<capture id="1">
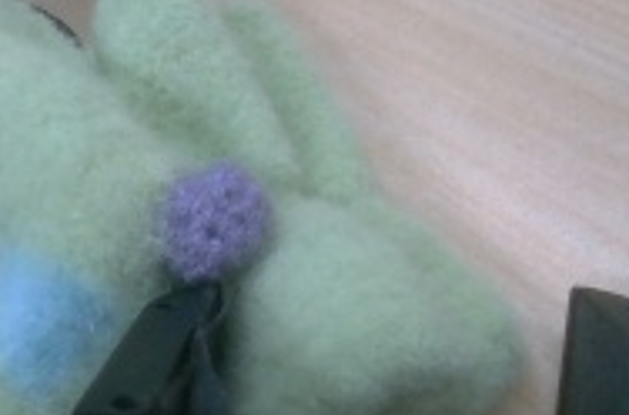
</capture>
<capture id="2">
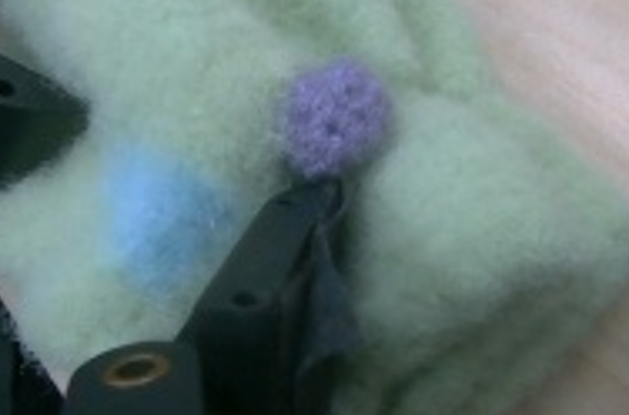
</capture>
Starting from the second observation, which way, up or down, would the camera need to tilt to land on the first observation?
up
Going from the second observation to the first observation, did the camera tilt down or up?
up
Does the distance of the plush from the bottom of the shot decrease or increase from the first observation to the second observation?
increase
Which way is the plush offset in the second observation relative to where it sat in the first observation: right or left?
right
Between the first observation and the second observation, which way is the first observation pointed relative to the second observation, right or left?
right
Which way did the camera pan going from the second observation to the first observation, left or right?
right
